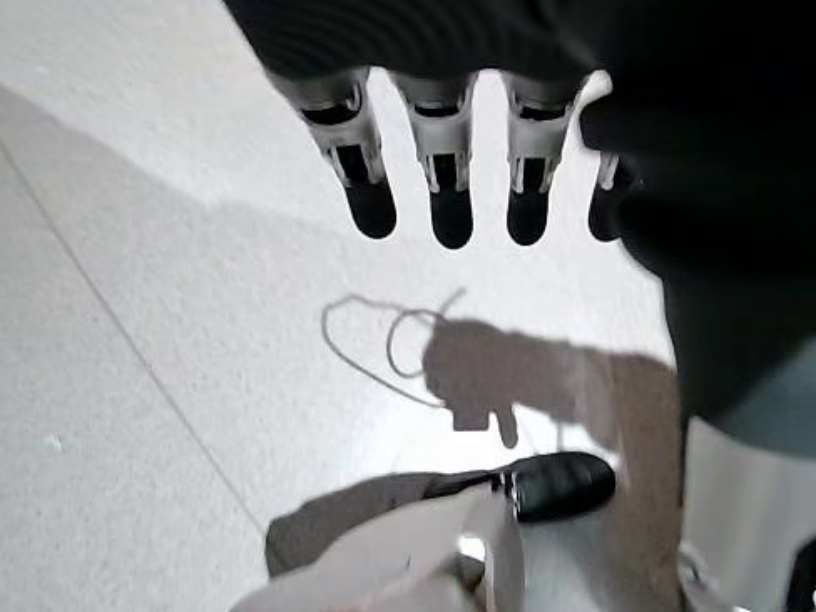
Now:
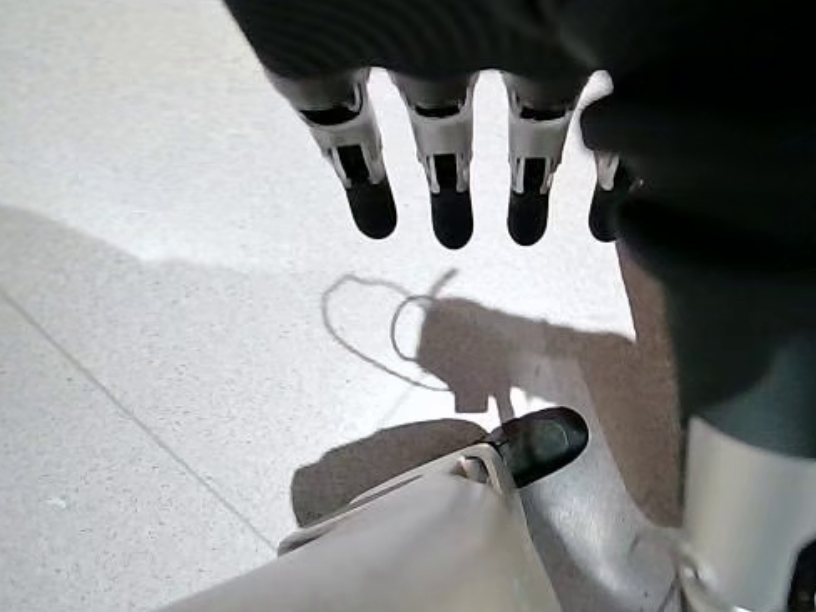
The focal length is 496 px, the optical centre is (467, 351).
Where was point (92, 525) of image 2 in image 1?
[83, 473]
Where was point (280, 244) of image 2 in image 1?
[335, 226]
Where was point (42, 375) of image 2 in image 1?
[69, 310]
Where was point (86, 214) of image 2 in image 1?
[149, 159]
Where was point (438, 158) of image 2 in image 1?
on the gripper
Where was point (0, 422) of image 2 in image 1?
[16, 348]
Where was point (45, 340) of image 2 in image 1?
[81, 275]
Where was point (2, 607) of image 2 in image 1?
out of view
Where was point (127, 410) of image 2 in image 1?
[146, 362]
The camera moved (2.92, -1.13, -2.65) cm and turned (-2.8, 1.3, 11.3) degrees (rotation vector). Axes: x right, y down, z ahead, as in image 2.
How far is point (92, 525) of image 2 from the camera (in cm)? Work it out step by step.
Same point in image 1: (83, 473)
Lens distortion: small
Corrected for the turn = (83, 473) rotated by (2.8, -1.3, -11.3) degrees = (100, 523)
Parallax in x = 100 − 92 = 8 px, too small to triangulate
Depth by eye ≈ 56.2 cm
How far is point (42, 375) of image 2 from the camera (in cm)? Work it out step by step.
Same point in image 1: (69, 310)
Lens distortion: small
Corrected for the turn = (69, 310) rotated by (2.8, -1.3, -11.3) degrees = (47, 366)
Parallax in y = 366 − 375 = -9 px, too small to triangulate
Depth by eye ≈ 58.3 cm
